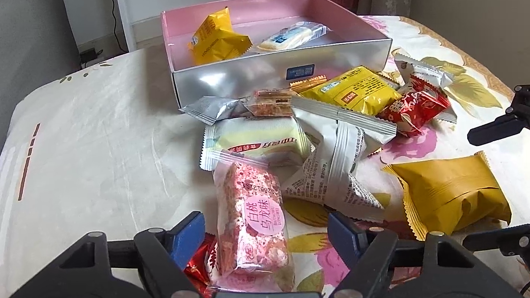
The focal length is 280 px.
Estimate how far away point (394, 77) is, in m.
0.311
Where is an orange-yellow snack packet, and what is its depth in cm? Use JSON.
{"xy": [215, 41], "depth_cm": 26.1}
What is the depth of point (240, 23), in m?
0.397
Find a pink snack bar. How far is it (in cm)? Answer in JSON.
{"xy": [252, 242], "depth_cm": 13.7}
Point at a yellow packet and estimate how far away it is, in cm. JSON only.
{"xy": [448, 195], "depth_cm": 14.8}
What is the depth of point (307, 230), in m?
0.179
